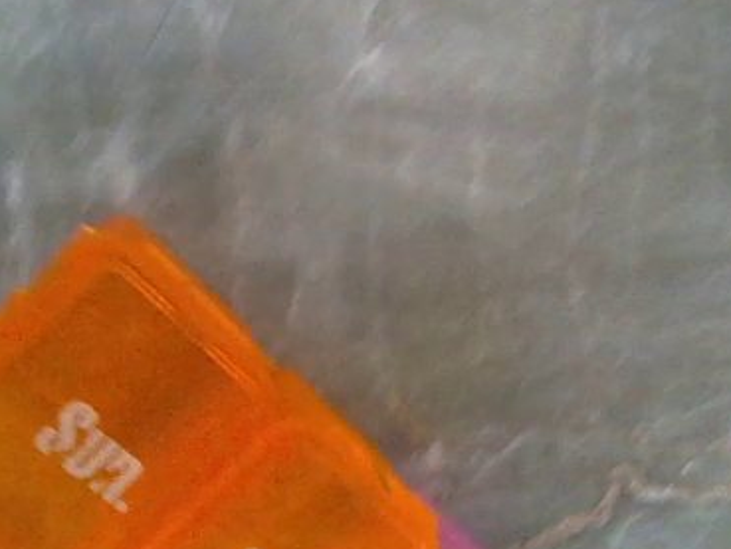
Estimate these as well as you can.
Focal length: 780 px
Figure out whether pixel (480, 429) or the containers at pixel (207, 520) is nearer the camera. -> containers at pixel (207, 520)
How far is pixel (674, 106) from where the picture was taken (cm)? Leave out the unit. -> 11.6
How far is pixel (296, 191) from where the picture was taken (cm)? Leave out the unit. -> 10.4
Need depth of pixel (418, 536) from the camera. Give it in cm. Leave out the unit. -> 9.7
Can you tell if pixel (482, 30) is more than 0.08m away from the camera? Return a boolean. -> true
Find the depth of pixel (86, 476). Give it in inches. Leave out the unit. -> 3.4
